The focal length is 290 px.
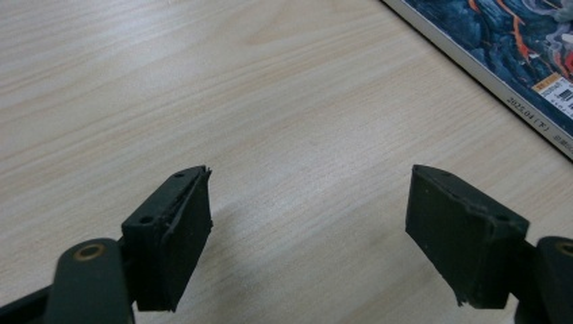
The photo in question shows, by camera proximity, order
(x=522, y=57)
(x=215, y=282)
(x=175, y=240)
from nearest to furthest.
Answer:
(x=175, y=240) → (x=215, y=282) → (x=522, y=57)

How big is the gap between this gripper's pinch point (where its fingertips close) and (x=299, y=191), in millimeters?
10

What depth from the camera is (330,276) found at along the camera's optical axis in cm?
10.7

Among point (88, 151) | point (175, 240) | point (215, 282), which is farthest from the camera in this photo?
point (88, 151)

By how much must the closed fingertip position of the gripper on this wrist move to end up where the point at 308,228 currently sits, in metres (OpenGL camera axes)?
(-0.001, -0.018, -0.001)

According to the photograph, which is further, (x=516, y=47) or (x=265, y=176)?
(x=516, y=47)

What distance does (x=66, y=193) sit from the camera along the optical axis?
0.117 m

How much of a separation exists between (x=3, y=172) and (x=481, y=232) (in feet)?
0.556

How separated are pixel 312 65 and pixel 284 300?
113 millimetres

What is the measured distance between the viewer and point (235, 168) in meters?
0.125

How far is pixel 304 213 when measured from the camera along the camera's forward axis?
117mm

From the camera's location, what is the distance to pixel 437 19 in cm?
15.8

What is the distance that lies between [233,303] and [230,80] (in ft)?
0.334

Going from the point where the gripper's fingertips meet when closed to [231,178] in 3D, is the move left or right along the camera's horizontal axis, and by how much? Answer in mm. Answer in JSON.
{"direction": "left", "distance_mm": 32}

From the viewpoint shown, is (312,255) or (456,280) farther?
(312,255)

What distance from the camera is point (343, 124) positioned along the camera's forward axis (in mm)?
137

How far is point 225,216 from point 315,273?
0.133ft

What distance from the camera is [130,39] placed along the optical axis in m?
0.158

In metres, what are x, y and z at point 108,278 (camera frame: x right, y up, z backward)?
(-0.032, -0.021, -0.052)

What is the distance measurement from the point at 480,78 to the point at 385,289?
11.4 centimetres

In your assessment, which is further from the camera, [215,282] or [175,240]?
[215,282]

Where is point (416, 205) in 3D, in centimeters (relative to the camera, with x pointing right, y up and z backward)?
(3.8, -1.3, -8.6)

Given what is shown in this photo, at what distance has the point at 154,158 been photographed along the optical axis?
12.6 cm

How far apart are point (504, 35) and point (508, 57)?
0.017m

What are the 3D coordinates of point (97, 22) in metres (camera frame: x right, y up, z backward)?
(-0.106, 0.079, -0.164)

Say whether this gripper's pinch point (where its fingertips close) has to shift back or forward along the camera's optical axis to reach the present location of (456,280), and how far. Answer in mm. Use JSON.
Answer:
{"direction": "back", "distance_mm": 42}

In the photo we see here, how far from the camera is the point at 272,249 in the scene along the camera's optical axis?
11.0 centimetres
